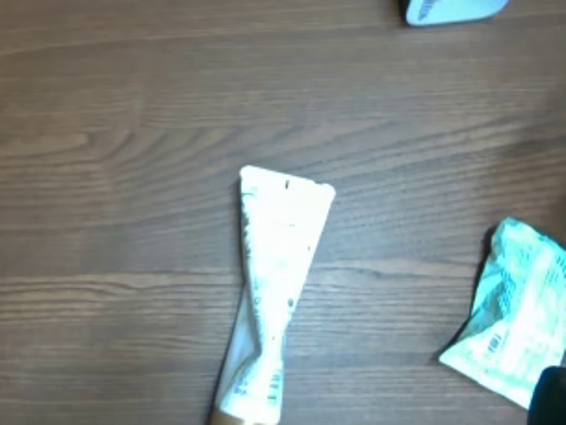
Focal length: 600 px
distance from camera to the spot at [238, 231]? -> Depth: 49.9 centimeters.
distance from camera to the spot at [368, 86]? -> Depth: 53.9 centimeters.
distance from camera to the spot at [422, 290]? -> Depth: 50.2 centimeters.
